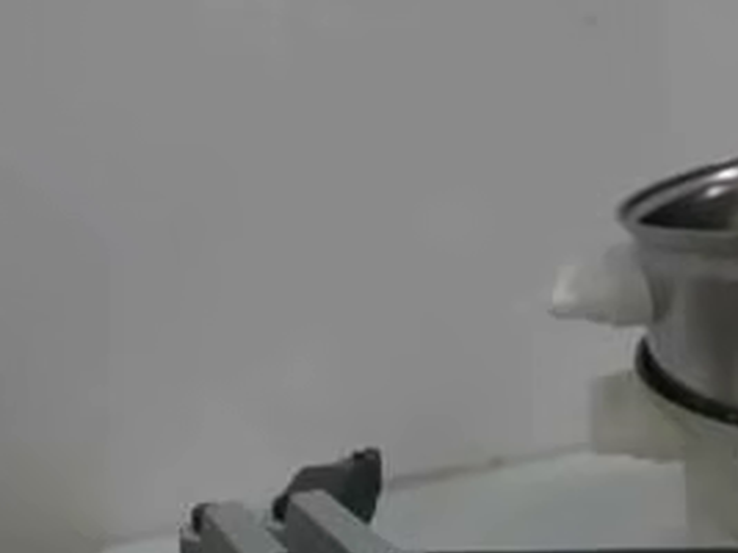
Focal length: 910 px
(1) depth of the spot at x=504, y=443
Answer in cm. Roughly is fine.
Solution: 71cm
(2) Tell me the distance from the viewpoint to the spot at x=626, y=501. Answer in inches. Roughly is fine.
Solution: 23in
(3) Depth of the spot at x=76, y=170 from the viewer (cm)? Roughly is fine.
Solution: 71cm
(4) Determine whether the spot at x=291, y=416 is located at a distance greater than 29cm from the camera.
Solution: yes
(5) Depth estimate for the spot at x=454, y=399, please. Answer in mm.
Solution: 709mm
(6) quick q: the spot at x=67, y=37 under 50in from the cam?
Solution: yes
